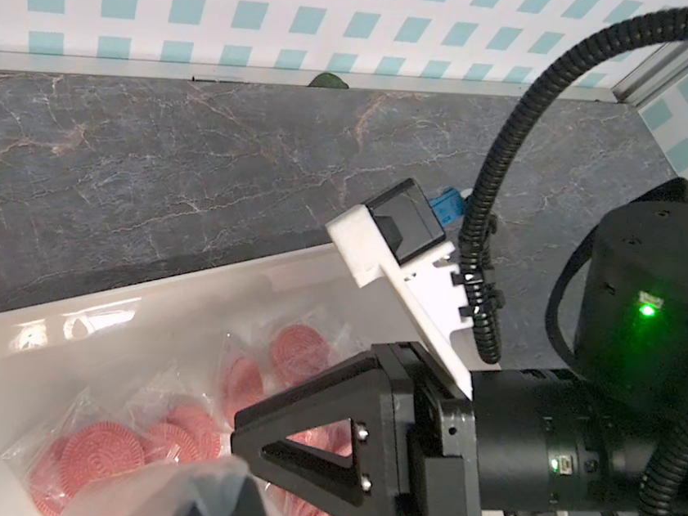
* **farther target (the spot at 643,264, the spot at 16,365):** The spot at 16,365.
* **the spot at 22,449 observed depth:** 0.30 meters.
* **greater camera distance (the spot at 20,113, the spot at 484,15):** The spot at 484,15.
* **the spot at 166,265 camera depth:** 0.39 meters.
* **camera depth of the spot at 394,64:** 0.62 meters.
